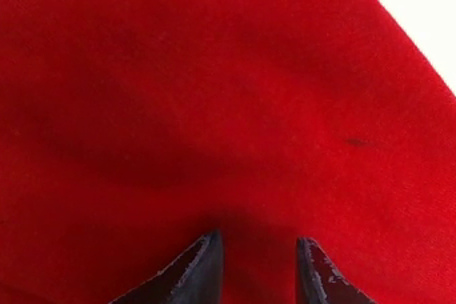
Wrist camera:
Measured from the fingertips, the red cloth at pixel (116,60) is 6.6 cm away.
